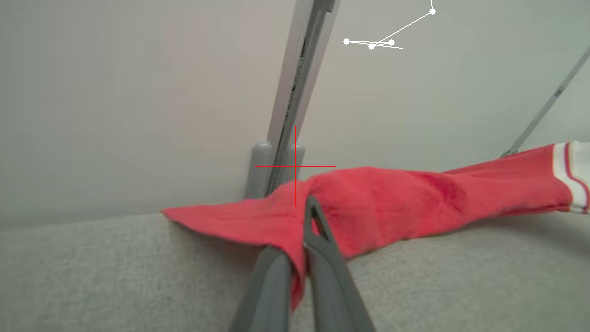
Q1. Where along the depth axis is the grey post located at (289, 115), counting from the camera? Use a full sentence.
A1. The grey post located at (289, 115) sits 492 mm from the camera.

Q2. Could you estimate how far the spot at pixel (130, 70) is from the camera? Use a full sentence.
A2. Measured from the camera, the spot at pixel (130, 70) is 343 mm away.

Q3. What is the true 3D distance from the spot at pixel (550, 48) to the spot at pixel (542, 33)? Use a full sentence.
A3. Measured point to point, the spot at pixel (550, 48) and the spot at pixel (542, 33) are 94 mm apart.

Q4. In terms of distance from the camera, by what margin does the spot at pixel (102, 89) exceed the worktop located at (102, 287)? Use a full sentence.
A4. The spot at pixel (102, 89) is farther from the camera than the worktop located at (102, 287) by 248 mm.

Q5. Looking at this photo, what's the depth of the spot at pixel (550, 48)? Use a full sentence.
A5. The range from the camera to the spot at pixel (550, 48) is 661 mm.

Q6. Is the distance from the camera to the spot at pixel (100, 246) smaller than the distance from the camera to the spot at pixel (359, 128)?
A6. yes

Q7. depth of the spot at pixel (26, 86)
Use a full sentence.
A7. Along the camera's viewing axis, the spot at pixel (26, 86) is 306 mm out.

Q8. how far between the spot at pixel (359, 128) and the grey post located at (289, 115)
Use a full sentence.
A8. In the real scene, the spot at pixel (359, 128) and the grey post located at (289, 115) are separated by 175 mm, point to point.

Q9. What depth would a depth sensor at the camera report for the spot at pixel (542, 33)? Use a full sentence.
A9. In this image, the depth of the spot at pixel (542, 33) is roughly 610 mm.

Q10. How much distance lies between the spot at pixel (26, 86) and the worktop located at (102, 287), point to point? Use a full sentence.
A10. As the crow flies, the spot at pixel (26, 86) to the worktop located at (102, 287) is 356 mm.

